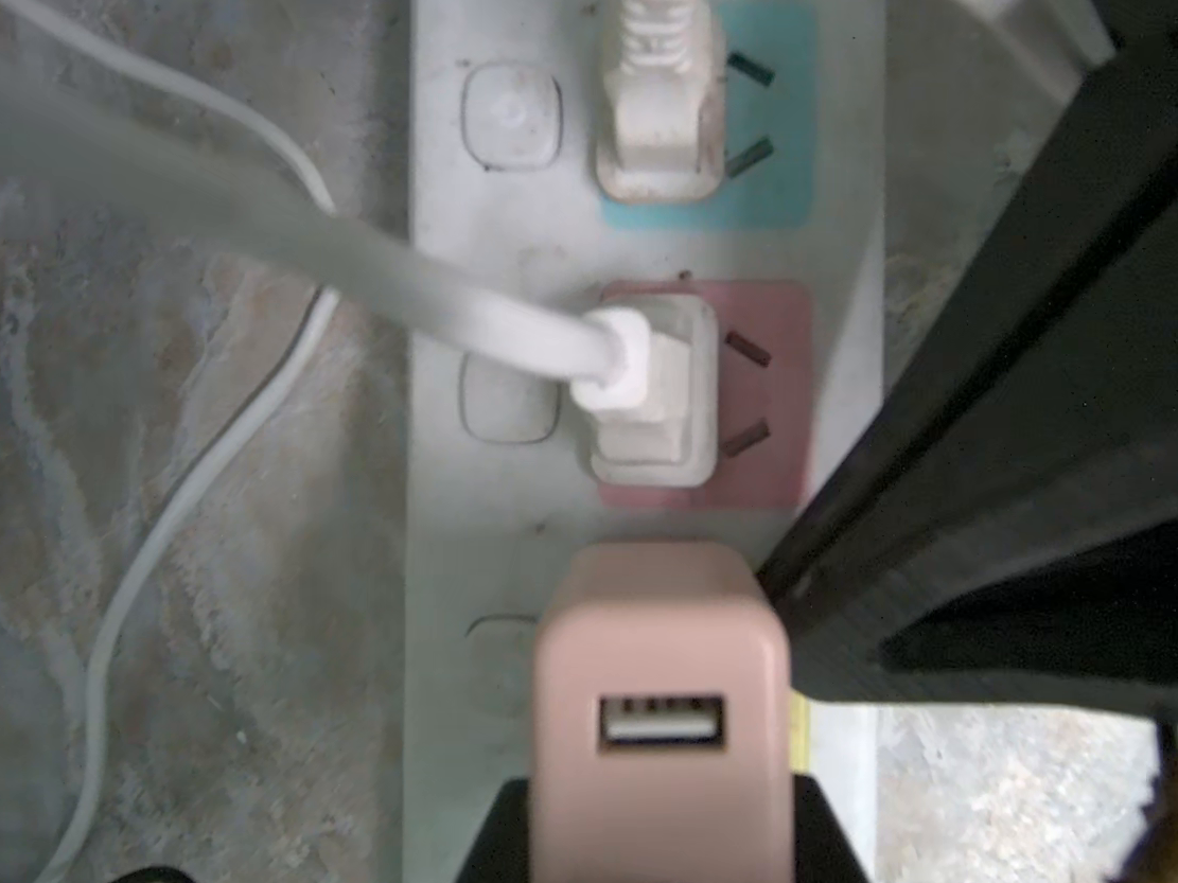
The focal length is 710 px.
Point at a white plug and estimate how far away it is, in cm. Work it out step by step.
Pixel: (661, 142)
Edges: (600, 48), (724, 49)
Apparent size = sqrt((724 - 600)**2 + (49 - 48)**2) = 124 px
Actual size ~ 1.8 cm
Depth = focal length * actual size / apparent size = 710 * 1.8 / 124 = 10.3 cm
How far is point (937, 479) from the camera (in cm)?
7.5
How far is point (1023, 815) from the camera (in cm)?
14.1
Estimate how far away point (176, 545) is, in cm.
14.8
